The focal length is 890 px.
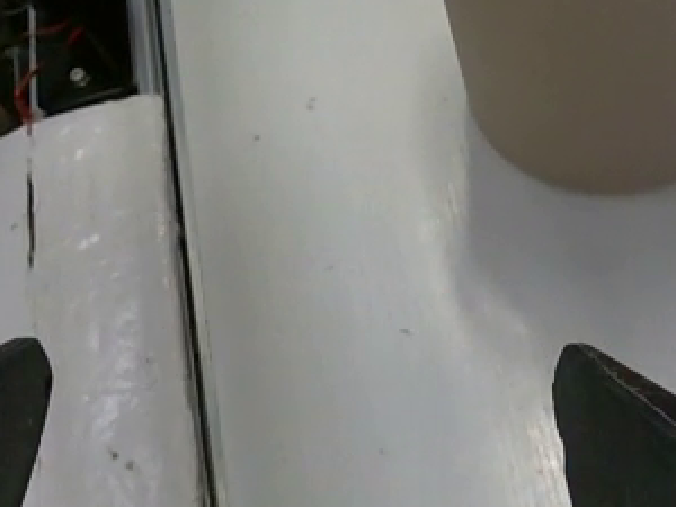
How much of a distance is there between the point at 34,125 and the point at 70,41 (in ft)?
0.216

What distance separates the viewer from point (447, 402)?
455 mm

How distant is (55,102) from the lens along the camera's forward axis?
0.590 m

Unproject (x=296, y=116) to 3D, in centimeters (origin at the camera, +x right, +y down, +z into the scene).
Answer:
(-2.6, -8.6, 55.3)

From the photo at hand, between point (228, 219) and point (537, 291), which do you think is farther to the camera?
point (228, 219)

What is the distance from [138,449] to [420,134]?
0.241 meters

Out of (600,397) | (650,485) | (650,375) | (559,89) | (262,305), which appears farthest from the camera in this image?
(262,305)

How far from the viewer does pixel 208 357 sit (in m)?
0.496

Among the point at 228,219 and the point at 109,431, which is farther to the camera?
the point at 228,219

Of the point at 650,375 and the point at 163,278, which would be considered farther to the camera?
the point at 163,278

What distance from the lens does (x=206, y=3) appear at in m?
0.610

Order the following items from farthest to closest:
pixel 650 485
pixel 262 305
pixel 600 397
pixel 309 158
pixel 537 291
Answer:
1. pixel 309 158
2. pixel 262 305
3. pixel 537 291
4. pixel 600 397
5. pixel 650 485

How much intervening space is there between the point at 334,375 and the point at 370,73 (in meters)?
0.197

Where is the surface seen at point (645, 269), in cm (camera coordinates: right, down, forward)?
(16.1, 0.8, 46.3)

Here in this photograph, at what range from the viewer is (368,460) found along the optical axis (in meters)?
0.451

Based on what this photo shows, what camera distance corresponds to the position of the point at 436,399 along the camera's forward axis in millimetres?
457

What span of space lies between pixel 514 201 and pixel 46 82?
0.326 m

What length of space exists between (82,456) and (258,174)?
192 mm

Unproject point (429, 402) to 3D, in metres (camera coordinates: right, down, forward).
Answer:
(0.047, 0.077, 0.457)

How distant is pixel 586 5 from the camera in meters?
0.334

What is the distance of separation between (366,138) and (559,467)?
222 mm

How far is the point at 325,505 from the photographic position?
44.6cm

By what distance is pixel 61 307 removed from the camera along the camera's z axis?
0.523m
